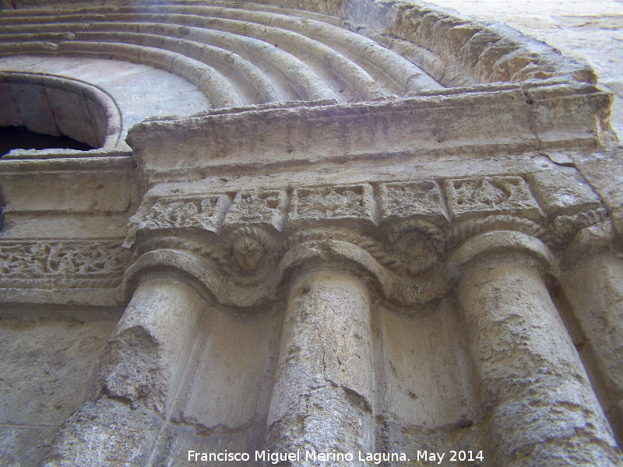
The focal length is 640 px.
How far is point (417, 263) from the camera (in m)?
1.542
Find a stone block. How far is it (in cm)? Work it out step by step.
Pixel: (491, 198)
Endpoints: (445, 194), (536, 200)
Apparent span = sqrt((536 - 445)**2 + (200 - 194)**2) = 91 px
Real span ~ 22.0 cm
Depth = focal length * real span / apparent span = 640 * 22.0 / 91 = 154.7 cm
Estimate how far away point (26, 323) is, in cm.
171.7
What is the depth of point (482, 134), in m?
1.753
